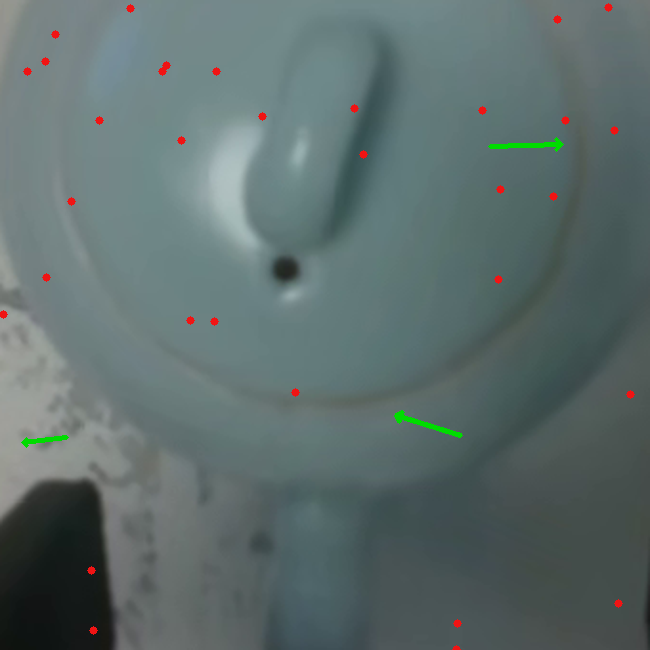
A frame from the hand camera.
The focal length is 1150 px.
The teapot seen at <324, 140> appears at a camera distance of nine centimetres.
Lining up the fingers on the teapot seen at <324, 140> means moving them zero centimetres to the left and four centimetres up.
